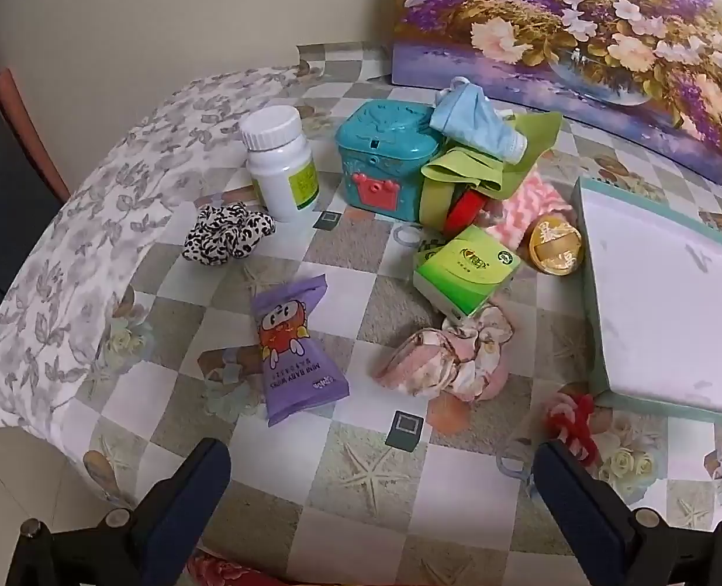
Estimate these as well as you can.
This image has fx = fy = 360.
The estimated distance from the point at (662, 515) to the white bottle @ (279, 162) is 0.412 meters.
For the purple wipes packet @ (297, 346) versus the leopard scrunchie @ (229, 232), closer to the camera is the purple wipes packet.
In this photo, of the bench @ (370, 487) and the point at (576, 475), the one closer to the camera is the point at (576, 475).
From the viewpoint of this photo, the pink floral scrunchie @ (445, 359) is 0.220 meters away.
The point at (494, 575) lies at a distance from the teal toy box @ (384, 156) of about 0.300 meters.
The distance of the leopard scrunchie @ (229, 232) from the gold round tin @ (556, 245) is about 0.274 meters.
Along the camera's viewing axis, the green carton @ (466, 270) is 0.229 meters out.
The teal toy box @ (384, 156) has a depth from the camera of 0.258 meters.
